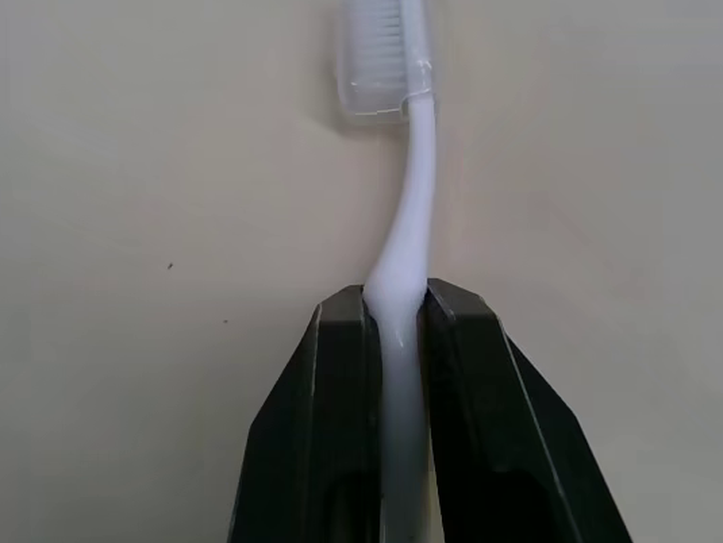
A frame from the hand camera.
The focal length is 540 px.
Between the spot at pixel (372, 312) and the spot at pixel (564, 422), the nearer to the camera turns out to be the spot at pixel (564, 422).
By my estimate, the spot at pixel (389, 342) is 8.3 centimeters from the camera.
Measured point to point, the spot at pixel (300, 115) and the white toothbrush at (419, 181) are 3.8 centimeters apart.
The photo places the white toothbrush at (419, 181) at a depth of 9.9 centimeters.
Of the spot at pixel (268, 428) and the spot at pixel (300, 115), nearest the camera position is the spot at pixel (268, 428).
